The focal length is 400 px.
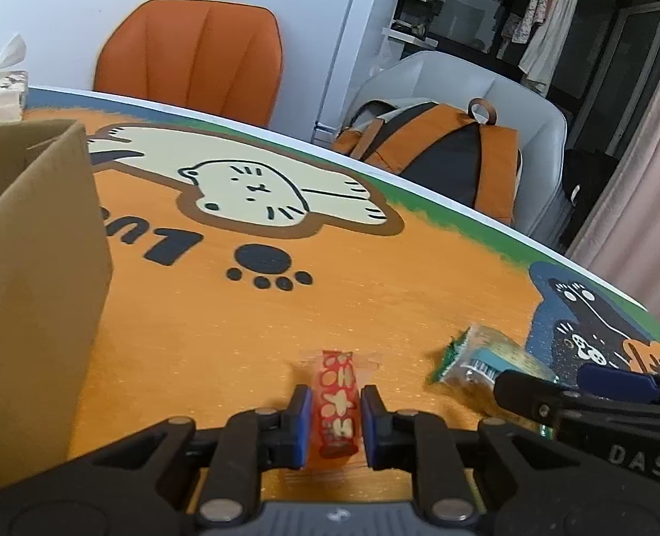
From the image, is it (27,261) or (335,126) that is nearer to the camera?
(27,261)

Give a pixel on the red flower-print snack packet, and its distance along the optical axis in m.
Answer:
[338,407], 0.138 m

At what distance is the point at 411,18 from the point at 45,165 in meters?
3.14

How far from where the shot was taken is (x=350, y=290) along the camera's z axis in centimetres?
25.0

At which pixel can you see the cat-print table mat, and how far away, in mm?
(246, 329), 202 mm

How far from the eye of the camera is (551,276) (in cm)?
35.2

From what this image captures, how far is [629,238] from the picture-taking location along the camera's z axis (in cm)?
124.8

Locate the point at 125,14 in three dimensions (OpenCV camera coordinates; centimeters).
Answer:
(-51.8, -66.0, 75.7)

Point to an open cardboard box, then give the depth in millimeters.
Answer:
(7, 287), 74 millimeters

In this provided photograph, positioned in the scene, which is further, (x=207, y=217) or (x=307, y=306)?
(x=207, y=217)

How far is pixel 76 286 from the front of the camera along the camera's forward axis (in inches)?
4.64

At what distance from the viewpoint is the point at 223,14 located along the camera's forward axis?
846mm

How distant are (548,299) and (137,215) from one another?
34.2 centimetres

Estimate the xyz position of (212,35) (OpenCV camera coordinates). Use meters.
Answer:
(-0.299, -0.599, 0.853)

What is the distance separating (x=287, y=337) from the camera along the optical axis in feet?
0.68

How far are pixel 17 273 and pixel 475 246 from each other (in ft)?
1.15

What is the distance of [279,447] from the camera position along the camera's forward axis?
0.320ft

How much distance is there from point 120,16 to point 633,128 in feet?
7.87

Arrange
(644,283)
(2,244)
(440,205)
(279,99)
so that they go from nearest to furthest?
(2,244), (440,205), (279,99), (644,283)

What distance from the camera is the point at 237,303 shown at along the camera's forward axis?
216 mm
